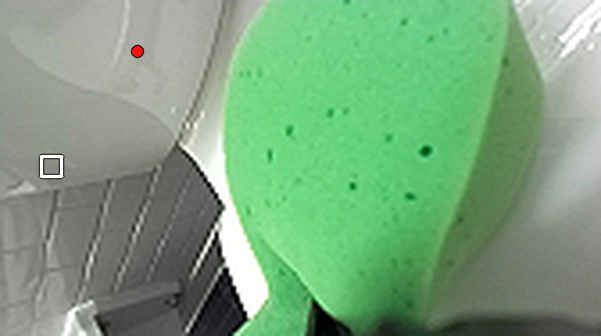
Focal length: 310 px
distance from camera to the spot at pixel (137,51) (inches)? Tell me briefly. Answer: Maybe 10.9in.
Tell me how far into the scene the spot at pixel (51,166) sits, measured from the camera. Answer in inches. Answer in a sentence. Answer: The camera is 11.7in from the spot at pixel (51,166).
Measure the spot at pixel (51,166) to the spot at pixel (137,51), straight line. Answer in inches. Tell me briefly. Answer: Around 5.5in.
